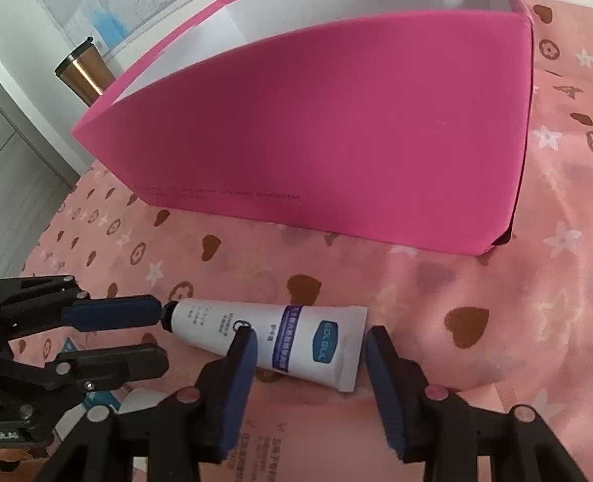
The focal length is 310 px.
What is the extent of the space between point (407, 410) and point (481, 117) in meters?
0.08

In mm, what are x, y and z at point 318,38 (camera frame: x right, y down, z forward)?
(5, -53, 68)

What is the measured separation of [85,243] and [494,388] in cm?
37.9

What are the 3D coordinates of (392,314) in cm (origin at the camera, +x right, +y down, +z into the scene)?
(4.0, 3.0, 12.4)

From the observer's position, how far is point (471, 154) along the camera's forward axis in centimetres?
7.9

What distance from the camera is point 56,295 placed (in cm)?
14.0

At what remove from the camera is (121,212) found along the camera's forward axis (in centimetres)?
29.1

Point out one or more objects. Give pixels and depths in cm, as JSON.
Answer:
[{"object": "metal tumbler", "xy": [80, 74], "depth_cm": 36.2}, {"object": "pink box", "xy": [333, 141], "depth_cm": 10.3}]

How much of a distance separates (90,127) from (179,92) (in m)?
0.12

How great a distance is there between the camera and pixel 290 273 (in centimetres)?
15.8

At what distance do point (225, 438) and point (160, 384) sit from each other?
10.6 centimetres

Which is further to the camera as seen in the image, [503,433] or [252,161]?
[252,161]

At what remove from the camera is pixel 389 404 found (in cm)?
7.7

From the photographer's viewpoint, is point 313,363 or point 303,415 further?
point 313,363

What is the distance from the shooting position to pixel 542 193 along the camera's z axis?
11.9cm

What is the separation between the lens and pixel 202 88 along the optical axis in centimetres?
10.3

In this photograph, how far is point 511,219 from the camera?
96 millimetres

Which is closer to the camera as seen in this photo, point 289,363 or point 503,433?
point 503,433
